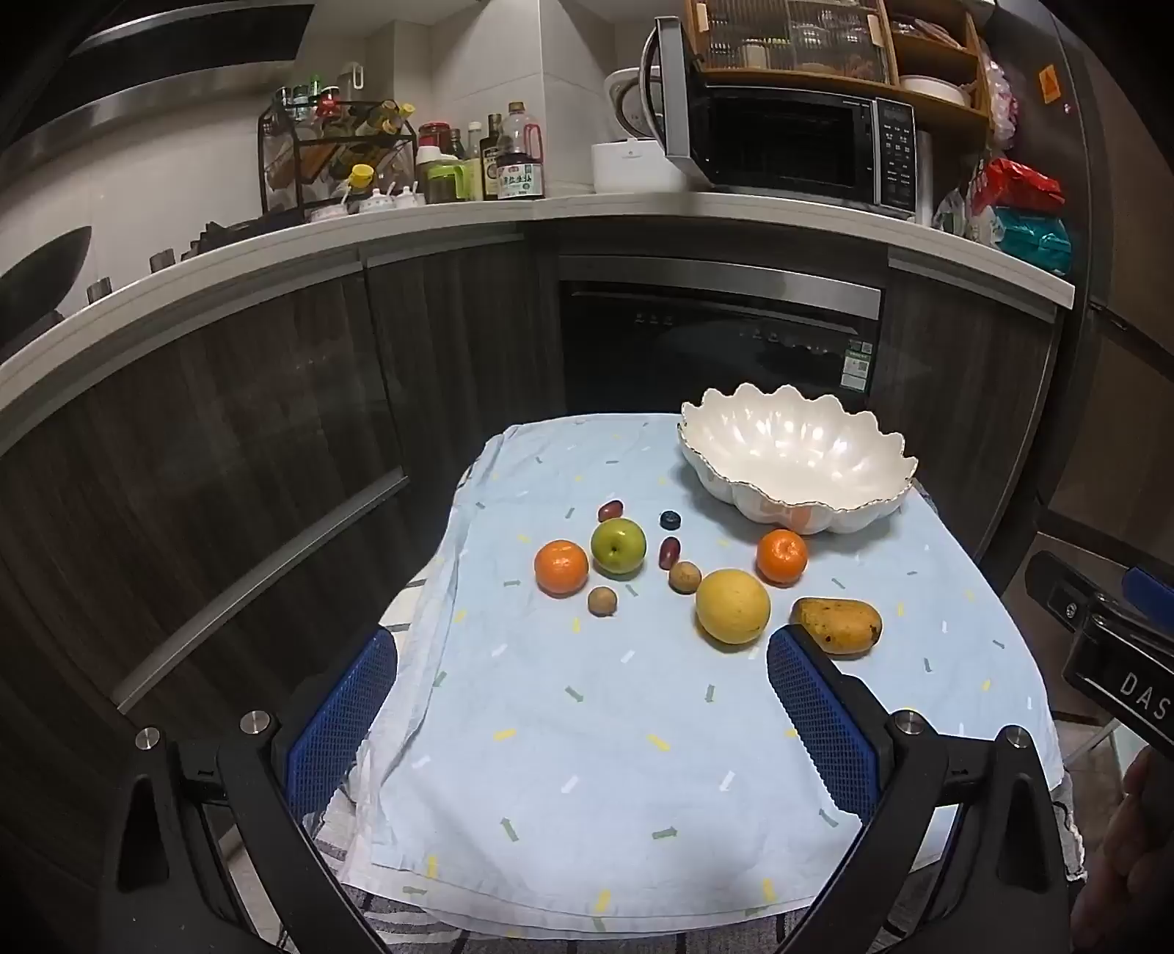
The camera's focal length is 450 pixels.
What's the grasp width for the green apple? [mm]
46
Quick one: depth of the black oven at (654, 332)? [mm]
763
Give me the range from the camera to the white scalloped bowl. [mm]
520
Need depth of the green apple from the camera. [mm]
373
